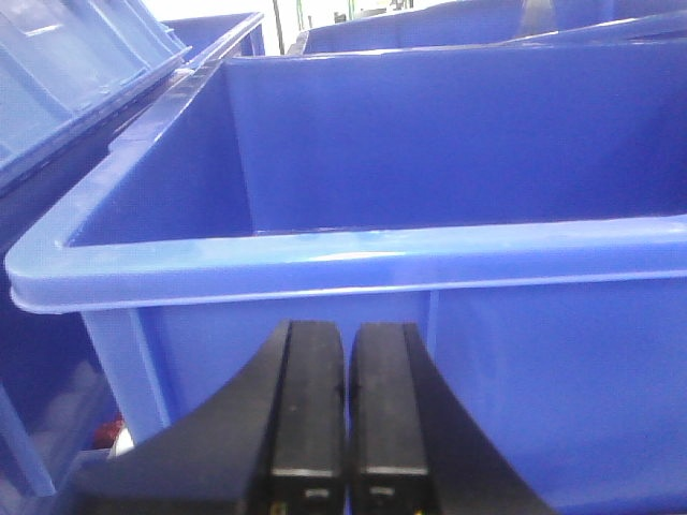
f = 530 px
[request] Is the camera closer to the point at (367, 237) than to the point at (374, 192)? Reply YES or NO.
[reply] YES
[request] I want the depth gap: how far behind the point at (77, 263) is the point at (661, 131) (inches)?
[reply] 12.7 inches
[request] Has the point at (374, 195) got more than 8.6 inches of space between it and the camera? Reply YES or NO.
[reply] YES
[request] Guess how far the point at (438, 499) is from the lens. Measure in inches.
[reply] 2.6 inches
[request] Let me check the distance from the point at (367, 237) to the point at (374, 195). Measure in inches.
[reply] 13.8 inches
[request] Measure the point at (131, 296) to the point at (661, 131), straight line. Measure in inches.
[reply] 19.9 inches
